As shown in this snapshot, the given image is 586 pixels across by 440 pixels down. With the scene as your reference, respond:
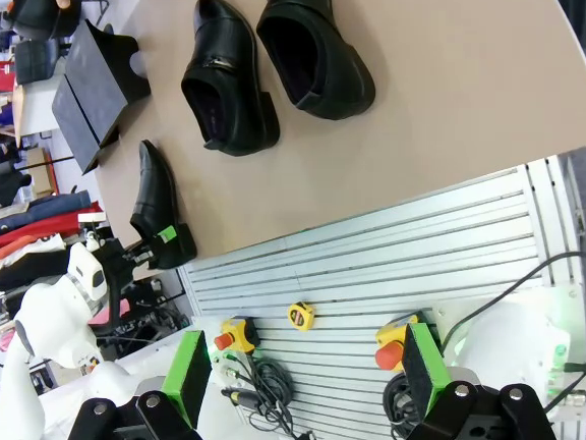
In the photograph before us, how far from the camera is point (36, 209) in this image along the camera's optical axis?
158.2 centimetres

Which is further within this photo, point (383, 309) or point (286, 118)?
point (383, 309)

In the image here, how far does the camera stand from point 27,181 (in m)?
1.782

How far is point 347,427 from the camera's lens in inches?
30.95

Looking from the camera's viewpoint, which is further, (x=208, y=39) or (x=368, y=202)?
(x=208, y=39)

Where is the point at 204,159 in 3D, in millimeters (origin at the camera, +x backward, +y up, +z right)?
(-641, 108, -157)

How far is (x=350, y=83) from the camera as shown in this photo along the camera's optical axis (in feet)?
1.150

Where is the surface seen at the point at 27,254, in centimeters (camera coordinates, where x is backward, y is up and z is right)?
(-151.0, -16.2, -133.0)

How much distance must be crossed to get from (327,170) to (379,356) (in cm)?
29.6

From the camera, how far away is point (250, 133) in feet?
1.545

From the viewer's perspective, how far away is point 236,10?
489 millimetres

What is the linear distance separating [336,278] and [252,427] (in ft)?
2.401

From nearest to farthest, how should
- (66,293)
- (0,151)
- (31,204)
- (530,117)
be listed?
(530,117), (66,293), (31,204), (0,151)

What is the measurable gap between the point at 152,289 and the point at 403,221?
329.0 centimetres

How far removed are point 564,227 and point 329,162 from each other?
32.8 cm

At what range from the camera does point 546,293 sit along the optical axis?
0.420 metres

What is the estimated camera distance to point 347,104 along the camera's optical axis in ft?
1.185

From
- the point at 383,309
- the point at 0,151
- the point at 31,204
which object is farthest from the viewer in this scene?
the point at 0,151

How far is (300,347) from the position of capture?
0.822 meters

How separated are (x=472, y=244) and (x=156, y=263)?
0.560 meters

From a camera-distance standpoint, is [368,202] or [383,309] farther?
[383,309]

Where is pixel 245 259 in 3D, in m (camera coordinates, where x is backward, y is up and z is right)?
(-0.876, -0.094, -0.114)

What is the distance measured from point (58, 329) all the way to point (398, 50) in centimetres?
60.4
